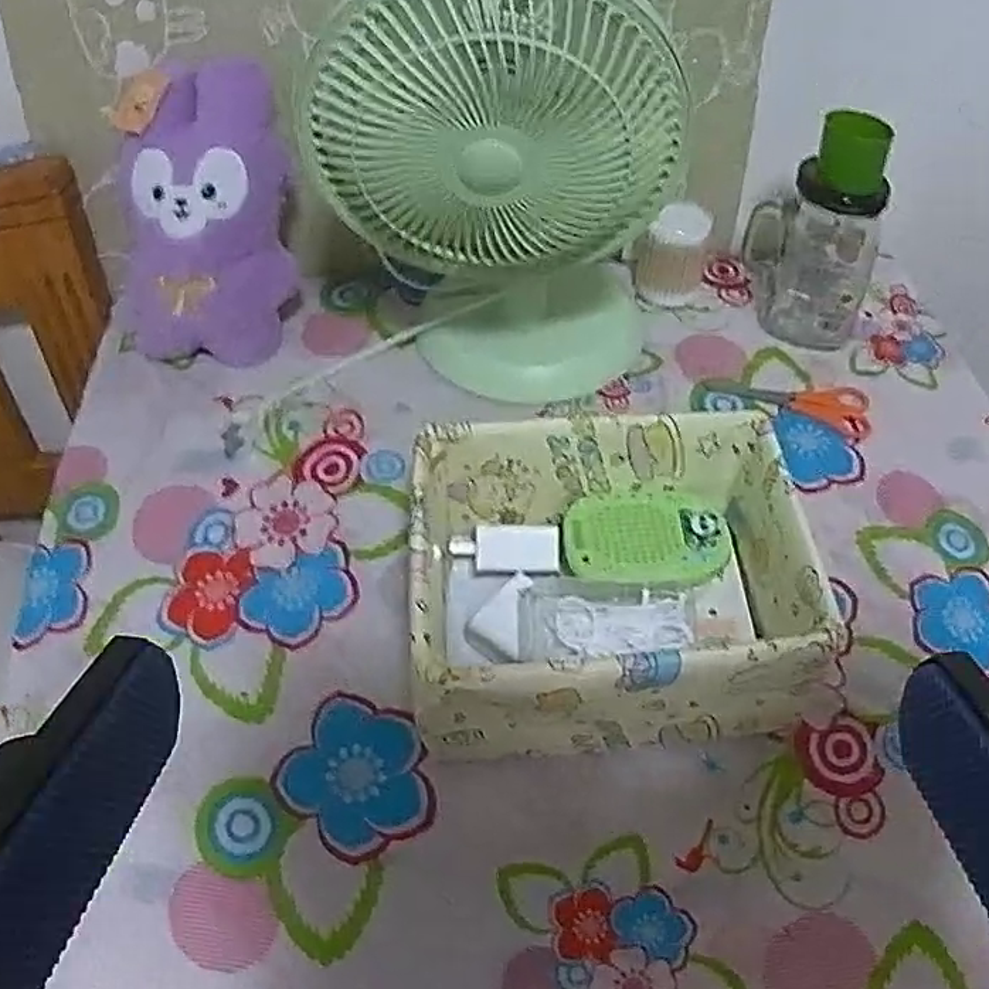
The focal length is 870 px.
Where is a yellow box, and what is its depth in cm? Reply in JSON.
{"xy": [638, 703], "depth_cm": 38.5}
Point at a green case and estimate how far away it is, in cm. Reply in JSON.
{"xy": [645, 536], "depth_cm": 47.0}
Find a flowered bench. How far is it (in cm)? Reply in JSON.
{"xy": [383, 951], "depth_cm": 35.0}
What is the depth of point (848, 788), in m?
0.415
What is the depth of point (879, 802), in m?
0.407
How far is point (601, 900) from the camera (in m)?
0.374
